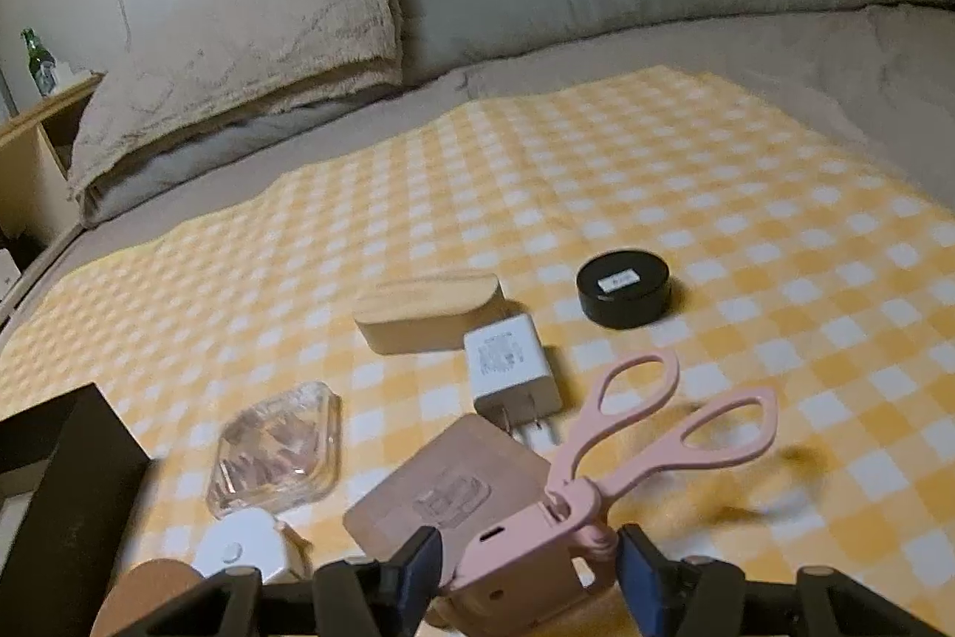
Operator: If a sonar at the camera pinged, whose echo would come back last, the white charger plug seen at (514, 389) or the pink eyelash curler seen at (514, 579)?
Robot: the white charger plug
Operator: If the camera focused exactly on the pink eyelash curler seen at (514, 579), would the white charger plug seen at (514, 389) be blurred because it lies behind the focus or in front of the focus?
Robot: behind the focus
